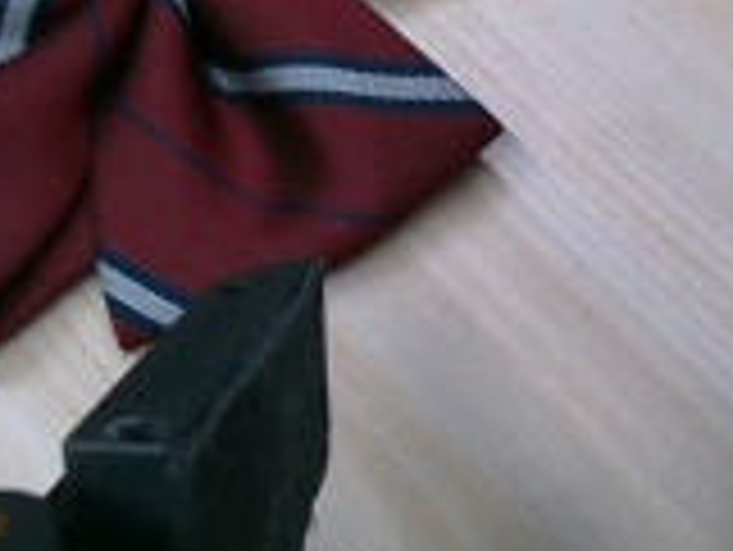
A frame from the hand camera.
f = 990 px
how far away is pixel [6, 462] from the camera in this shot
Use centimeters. 14.0 cm.
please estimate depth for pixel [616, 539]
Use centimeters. 12.1 cm.
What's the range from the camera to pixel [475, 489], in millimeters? 127 mm.
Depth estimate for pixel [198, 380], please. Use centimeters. 7.5 cm.
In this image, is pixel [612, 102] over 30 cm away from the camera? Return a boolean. False
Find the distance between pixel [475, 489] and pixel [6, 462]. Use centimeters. 6.2 cm.
